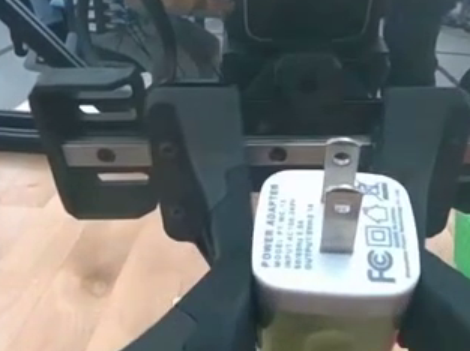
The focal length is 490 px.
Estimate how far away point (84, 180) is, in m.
0.182
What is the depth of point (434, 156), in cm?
14.5
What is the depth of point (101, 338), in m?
0.313
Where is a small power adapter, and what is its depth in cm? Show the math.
Pixel: (337, 243)
Edges: (253, 259), (418, 259)
Apparent size = 418 − 253 = 165 px
Real size ≈ 3.1 cm
Depth = focal length × real size / apparent size = 490 × 3.1 / 165 = 9.2 cm
